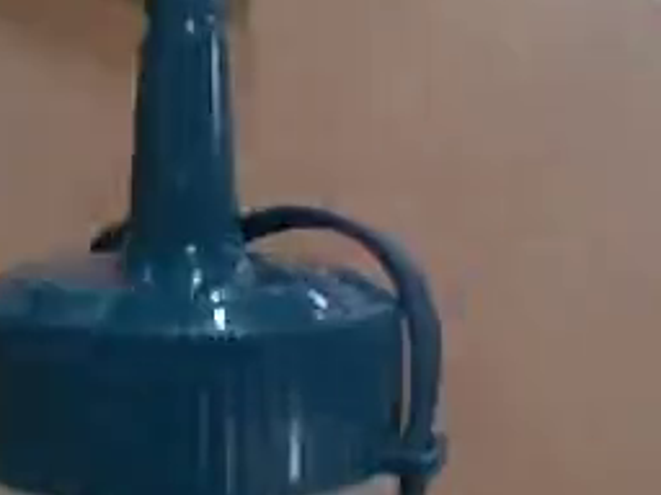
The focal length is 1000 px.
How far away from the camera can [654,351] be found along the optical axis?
1.838 feet

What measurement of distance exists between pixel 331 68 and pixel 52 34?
16.4 cm

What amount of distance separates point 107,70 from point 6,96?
5.7cm

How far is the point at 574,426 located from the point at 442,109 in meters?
0.209

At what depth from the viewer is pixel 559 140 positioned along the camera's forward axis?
64.9 cm

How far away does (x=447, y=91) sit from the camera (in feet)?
2.022

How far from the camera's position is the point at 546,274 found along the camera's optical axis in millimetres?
553

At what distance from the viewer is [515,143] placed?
61.9 centimetres

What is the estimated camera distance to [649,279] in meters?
0.602

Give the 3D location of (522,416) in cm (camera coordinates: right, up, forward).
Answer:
(9.0, -8.0, 47.3)

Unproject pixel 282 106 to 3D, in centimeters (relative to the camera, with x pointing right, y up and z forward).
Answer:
(-2.5, 7.2, 52.4)

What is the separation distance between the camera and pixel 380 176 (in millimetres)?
531

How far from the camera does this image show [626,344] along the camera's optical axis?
1.812ft

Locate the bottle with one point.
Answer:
(182, 473)
